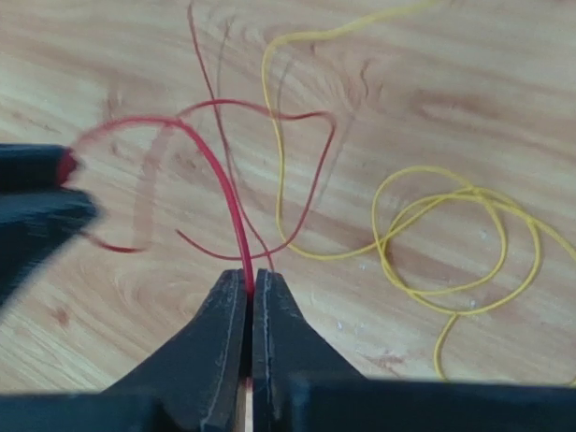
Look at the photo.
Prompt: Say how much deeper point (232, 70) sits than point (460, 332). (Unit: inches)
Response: 2.9 inches

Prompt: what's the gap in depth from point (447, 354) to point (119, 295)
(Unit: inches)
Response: 3.7 inches

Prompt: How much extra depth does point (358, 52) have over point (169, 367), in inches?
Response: 12.4 inches

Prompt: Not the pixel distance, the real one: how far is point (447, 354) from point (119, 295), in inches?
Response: 9.6 inches

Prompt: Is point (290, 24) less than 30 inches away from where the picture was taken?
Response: Yes

